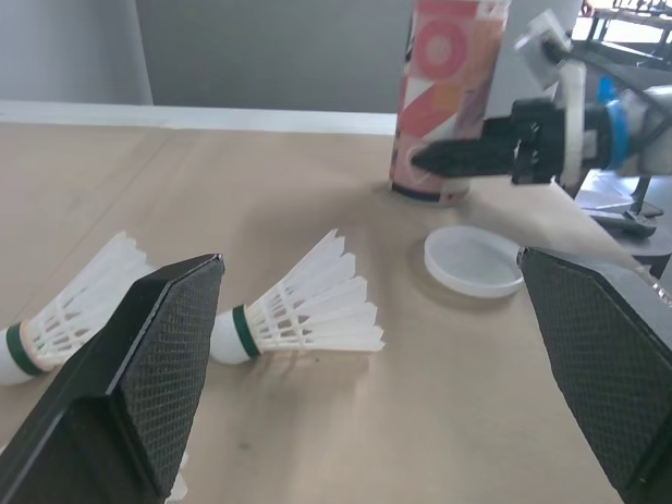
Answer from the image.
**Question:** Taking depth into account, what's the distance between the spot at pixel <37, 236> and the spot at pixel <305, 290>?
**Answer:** approx. 8.4 inches

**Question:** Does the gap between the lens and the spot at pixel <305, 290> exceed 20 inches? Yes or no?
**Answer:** no

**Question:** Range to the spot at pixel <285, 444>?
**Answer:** approx. 6.8 inches

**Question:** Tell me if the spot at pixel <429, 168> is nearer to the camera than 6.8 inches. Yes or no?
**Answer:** no

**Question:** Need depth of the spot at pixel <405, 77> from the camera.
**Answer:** approx. 12.7 inches

